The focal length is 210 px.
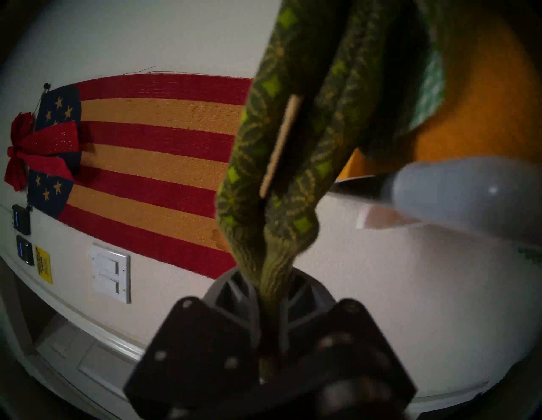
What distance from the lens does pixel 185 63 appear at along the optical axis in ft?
1.10

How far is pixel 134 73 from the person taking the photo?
1.149 feet

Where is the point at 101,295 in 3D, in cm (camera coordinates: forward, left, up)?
(42.1, 39.8, -20.5)

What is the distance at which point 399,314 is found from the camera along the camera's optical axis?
0.32 meters

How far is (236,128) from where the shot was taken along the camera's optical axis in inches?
13.02

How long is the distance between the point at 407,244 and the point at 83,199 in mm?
637

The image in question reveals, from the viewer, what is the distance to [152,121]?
1.146ft

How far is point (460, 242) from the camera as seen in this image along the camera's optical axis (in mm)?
297

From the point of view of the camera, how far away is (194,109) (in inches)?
13.26

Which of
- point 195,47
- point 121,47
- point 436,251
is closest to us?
point 436,251

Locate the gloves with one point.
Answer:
(273, 146)

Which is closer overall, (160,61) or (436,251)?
(436,251)

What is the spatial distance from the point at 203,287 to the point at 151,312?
149 millimetres

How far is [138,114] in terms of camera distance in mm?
352

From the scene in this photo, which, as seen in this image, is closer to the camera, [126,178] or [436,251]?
[436,251]

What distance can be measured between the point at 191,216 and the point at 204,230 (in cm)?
3.4

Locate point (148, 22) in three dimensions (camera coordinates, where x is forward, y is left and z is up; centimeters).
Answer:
(34.2, 25.7, 39.6)

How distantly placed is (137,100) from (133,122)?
4.4 cm
